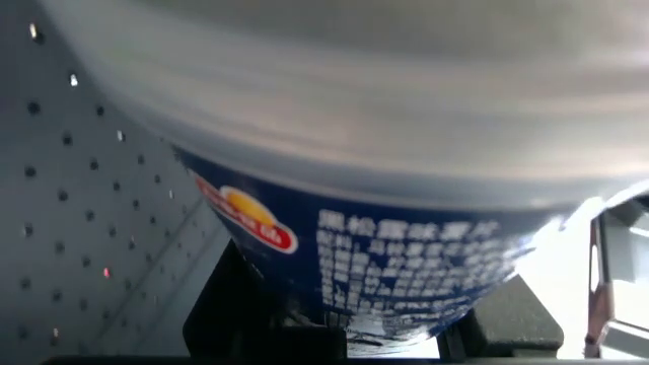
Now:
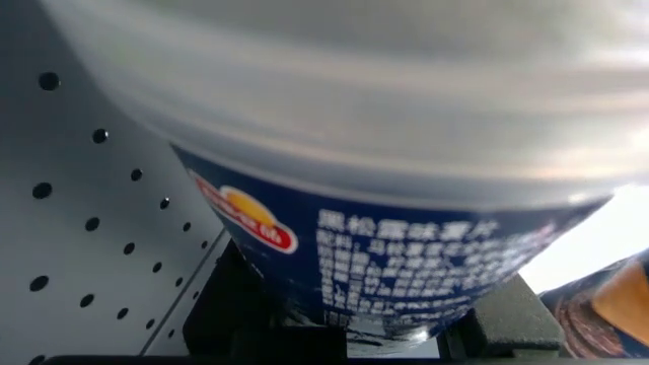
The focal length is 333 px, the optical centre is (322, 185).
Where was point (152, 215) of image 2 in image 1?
[150, 185]
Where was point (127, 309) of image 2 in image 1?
[134, 244]
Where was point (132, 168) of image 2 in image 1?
[139, 156]
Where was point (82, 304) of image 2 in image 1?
[109, 235]
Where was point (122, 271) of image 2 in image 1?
[131, 218]
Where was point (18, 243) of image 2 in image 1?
[82, 192]
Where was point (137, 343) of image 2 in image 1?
[140, 270]
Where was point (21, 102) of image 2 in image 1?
[88, 121]
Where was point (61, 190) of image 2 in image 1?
[102, 165]
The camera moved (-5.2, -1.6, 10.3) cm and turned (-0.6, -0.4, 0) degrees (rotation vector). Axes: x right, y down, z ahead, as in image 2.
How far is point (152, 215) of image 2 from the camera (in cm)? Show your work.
In image 1: (150, 185)
Lens distortion: small
Corrected for the turn = (150, 185) rotated by (0.6, 0.4, 0) degrees = (153, 182)
Parallax in y = 182 - 215 = -33 px
Pixels from centre = 182 - 185 = -3 px
Depth = (focal length * move down - pixels from centre * move ahead) / parallax = (333 * (-1.6) - (-3) * 10.3) / (-33) = (-532.8 - (-30.9)) / (-33) = -501.9 / (-33) = 15.2 cm
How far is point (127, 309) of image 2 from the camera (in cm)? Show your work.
In image 1: (134, 244)
Lens distortion: small
Corrected for the turn = (134, 244) rotated by (0.6, 0.4, 0) degrees = (137, 240)
Parallax in y = 240 - 309 = -69 px
Pixels from centre = 240 - 185 = 55 px
Depth = (focal length * move down - pixels from centre * move ahead) / parallax = (333 * (-1.6) - 55 * 10.3) / (-69) = (-532.8 - 566.5) / (-69) = -1099.3 / (-69) = 15.9 cm
